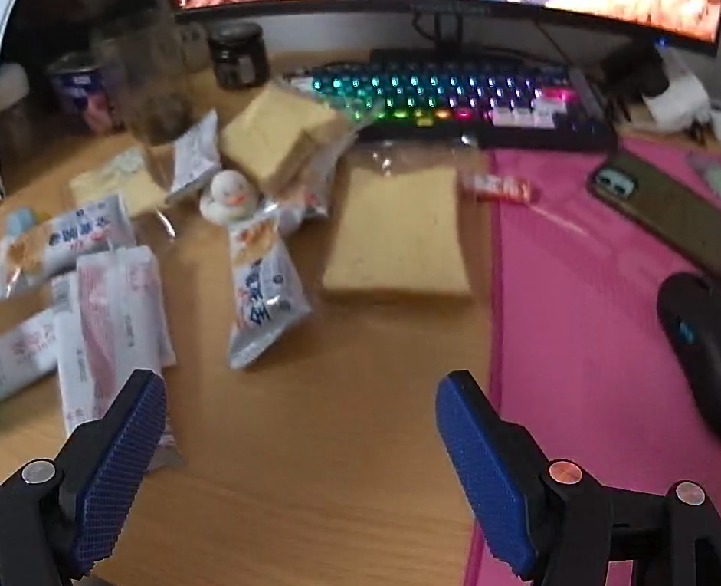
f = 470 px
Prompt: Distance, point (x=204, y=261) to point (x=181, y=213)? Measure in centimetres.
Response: Around 5.8 centimetres.

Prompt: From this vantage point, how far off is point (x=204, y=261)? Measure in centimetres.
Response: Around 31.7 centimetres.

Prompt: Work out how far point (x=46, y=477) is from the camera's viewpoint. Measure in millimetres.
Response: Around 68 millimetres.

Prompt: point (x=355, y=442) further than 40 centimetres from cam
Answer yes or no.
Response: No.

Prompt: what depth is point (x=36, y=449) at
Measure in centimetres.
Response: Around 22.3 centimetres.

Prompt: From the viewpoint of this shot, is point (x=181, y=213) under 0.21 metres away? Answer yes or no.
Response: No.

